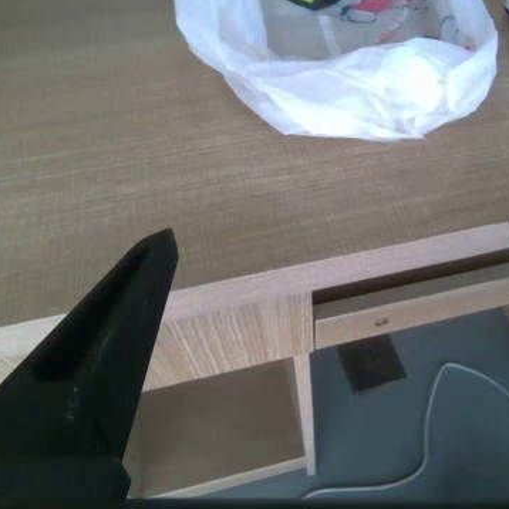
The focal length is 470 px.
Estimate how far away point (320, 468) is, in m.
0.869
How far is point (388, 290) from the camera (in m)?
0.356
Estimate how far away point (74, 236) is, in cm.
27.2
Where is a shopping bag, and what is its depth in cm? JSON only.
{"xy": [347, 61], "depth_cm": 26.1}
